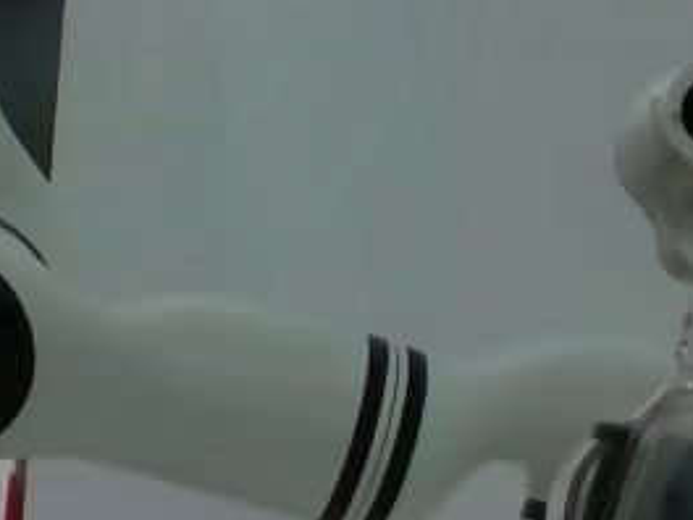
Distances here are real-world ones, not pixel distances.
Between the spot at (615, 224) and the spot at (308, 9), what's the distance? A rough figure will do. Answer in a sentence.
A string stretched from the spot at (615, 224) to the spot at (308, 9) would measure 18 cm.
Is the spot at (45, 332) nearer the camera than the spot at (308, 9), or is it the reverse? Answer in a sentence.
Of the spot at (45, 332) and the spot at (308, 9), nearest the camera position is the spot at (45, 332).
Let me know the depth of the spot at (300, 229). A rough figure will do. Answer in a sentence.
Measured from the camera, the spot at (300, 229) is 76 cm away.
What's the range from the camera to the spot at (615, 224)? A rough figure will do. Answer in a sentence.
In this image, the depth of the spot at (615, 224) is roughly 74 cm.
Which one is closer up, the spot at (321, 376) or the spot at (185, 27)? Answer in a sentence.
Checking the spot at (321, 376) against the spot at (185, 27), the one with less depth is the spot at (321, 376).
